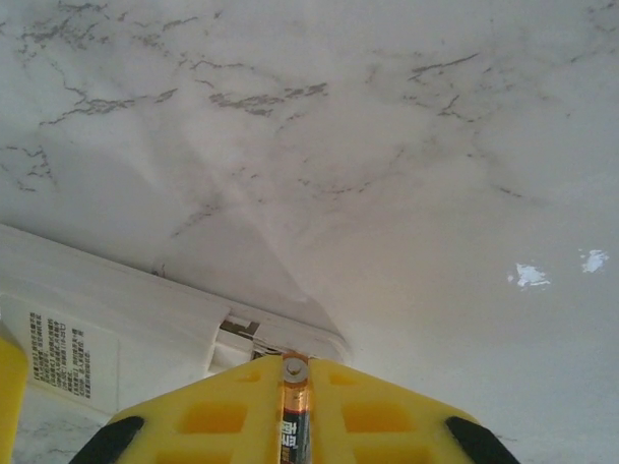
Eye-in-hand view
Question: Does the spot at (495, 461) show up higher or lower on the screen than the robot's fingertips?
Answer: Lower

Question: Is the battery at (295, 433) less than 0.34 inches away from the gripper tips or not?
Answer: No

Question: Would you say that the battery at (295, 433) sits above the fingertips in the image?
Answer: No

